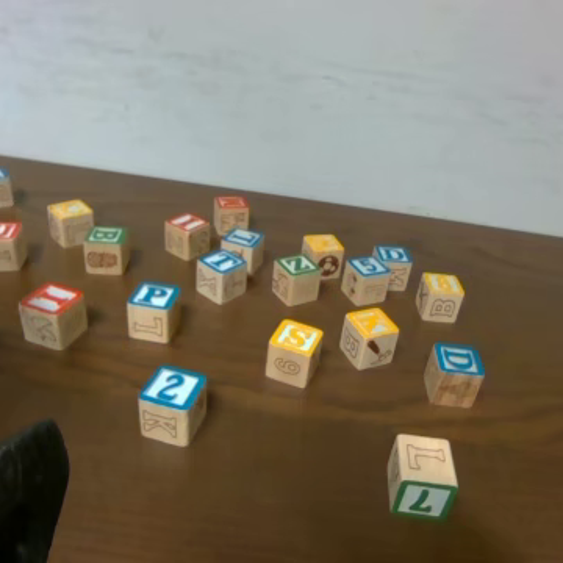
L/R of the cube at (421, 462) w.r.t. gripper: right
the block at (174, 391) observed depth (inches): 11.2
gripper lateral delta to the block at (174, 391) (inches; count right as positive): -3.2
tool tip to the cube at (421, 462) along axis (inches): 5.2
